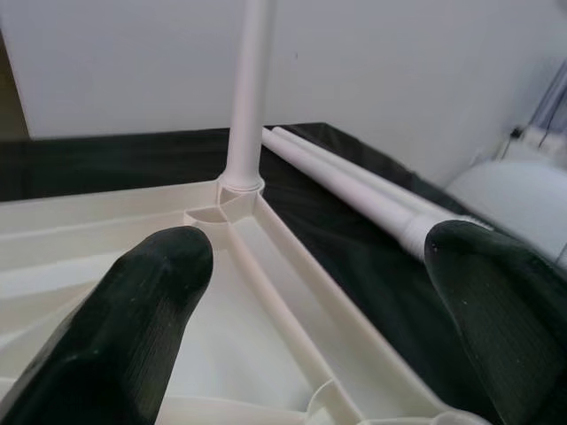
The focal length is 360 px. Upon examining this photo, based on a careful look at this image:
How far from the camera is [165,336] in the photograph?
0.071 metres

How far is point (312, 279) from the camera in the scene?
1.031 ft

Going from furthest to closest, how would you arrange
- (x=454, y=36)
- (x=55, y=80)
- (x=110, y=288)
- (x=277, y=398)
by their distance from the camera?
(x=454, y=36) → (x=55, y=80) → (x=277, y=398) → (x=110, y=288)

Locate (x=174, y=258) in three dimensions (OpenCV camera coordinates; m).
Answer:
(-0.024, 0.010, 0.077)

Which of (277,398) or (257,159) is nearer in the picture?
(277,398)

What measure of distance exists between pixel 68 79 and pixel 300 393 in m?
0.504

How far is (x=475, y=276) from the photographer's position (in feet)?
0.255

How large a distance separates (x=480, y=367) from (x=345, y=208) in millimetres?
385

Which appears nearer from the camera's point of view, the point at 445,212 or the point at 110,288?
the point at 110,288

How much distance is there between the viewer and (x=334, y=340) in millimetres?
277

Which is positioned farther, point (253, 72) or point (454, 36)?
point (454, 36)

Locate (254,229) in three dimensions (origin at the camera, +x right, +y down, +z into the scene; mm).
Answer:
(-33, 19, 370)

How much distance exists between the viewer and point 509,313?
69 mm

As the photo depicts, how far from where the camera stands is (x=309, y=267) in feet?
1.042

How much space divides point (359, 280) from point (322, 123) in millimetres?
447

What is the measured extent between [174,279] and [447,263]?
64 millimetres

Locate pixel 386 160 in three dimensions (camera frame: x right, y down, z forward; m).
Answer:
(0.164, -0.083, 0.597)

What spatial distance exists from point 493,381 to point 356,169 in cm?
41.7

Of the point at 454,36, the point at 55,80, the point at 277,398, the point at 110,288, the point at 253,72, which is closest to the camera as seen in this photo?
the point at 110,288

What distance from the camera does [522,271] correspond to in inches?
2.62

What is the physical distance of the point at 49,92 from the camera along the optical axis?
493 mm

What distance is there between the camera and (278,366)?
0.856 feet

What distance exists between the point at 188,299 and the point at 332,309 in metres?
0.233
